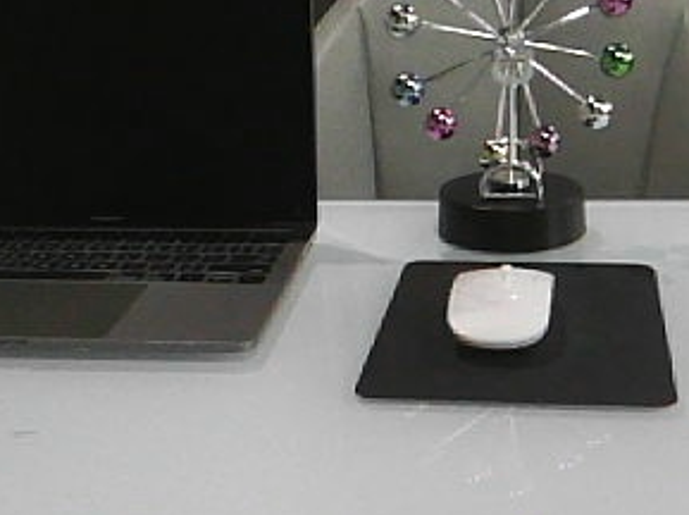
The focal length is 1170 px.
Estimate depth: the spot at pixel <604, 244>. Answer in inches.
Somewhere near 31.5 in.
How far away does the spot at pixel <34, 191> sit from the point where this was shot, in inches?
That's 33.9 in.
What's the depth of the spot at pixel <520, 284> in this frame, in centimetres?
Depth: 66.3 cm.
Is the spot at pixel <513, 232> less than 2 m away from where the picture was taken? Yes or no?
yes
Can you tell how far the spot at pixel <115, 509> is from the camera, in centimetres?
Approximately 50.8 cm.
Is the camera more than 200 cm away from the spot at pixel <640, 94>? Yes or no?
no
